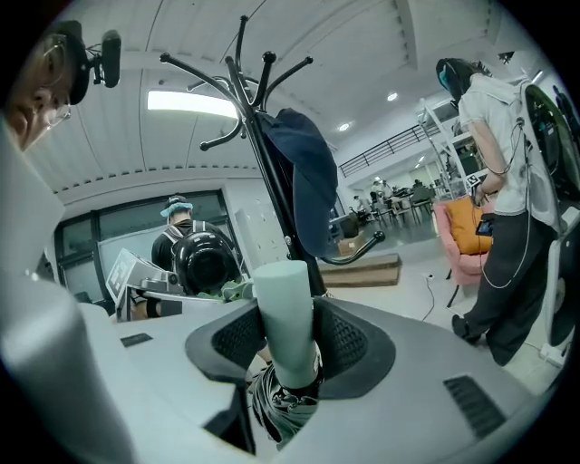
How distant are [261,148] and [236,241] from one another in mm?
2764

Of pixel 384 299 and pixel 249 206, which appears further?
pixel 249 206

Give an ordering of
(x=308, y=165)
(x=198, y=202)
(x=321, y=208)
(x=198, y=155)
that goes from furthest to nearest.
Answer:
(x=198, y=202) > (x=198, y=155) > (x=321, y=208) > (x=308, y=165)

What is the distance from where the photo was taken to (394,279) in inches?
57.58

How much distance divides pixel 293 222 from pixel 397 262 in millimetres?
2258

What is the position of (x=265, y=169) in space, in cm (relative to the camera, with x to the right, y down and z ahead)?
(-3.8, -10.0, 21.0)

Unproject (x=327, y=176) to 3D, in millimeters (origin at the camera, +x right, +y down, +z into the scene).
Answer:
(49, -70, 165)

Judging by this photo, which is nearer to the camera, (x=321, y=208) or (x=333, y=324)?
(x=333, y=324)

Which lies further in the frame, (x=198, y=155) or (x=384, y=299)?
(x=198, y=155)

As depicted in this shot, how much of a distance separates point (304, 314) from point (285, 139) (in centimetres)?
19.6

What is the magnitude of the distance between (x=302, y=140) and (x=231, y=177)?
9.951 feet

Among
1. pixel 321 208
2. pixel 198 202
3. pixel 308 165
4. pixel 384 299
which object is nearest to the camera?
pixel 308 165

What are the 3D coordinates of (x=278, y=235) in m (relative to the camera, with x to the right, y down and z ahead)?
(-0.215, 0.097, 2.724)

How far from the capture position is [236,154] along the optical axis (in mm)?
2355

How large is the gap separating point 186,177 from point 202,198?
24.42 inches

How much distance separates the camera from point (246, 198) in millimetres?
2919

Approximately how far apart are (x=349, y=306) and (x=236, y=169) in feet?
10.866

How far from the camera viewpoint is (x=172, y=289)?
170 millimetres

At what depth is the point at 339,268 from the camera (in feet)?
7.856

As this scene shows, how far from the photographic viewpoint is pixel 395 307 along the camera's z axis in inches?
43.53

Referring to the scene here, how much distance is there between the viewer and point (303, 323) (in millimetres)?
80

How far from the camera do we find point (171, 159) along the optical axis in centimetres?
165.4

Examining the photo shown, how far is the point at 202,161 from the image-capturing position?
2.124 m
